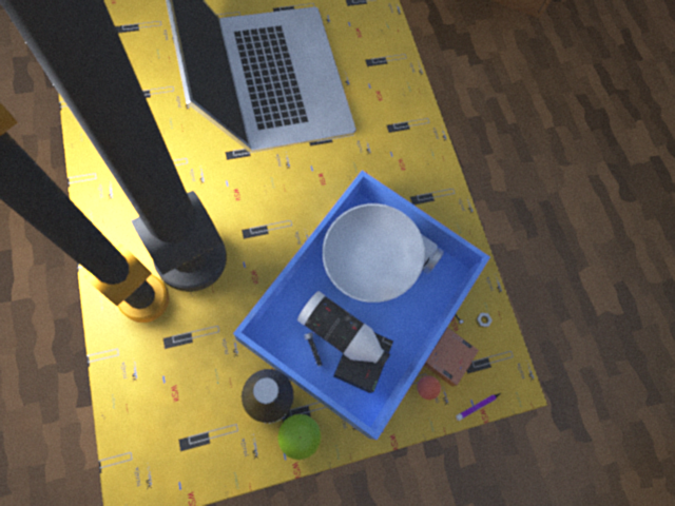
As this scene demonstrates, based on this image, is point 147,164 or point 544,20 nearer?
point 147,164

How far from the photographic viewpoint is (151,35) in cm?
112.6

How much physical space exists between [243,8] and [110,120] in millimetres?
784

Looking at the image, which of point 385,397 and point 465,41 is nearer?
point 385,397

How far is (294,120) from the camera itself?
1.081 m

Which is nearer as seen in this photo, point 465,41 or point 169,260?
point 169,260

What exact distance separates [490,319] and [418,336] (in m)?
0.150

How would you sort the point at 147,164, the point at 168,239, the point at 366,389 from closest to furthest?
the point at 147,164
the point at 168,239
the point at 366,389

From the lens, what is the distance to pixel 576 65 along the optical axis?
6.710 ft

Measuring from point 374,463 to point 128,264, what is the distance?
102.8 centimetres

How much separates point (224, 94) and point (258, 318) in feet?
1.493

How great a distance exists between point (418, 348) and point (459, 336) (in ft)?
0.265

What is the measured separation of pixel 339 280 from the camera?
920 millimetres

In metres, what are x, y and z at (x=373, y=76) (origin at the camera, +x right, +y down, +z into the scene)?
(0.084, -0.408, 1.158)

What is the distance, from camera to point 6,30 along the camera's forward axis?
1.802 metres

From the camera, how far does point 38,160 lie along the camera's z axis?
165.6cm

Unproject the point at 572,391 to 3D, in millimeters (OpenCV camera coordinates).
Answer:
(752, 445, 1606)

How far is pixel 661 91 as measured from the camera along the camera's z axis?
205.3 centimetres

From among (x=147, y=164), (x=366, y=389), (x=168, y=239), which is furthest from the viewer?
(x=366, y=389)

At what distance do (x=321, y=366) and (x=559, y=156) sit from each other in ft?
4.655

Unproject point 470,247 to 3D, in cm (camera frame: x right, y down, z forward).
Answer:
(25.6, -1.1, 96.3)

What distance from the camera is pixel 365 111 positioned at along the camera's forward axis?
112.5 cm

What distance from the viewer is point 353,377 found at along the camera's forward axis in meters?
0.885
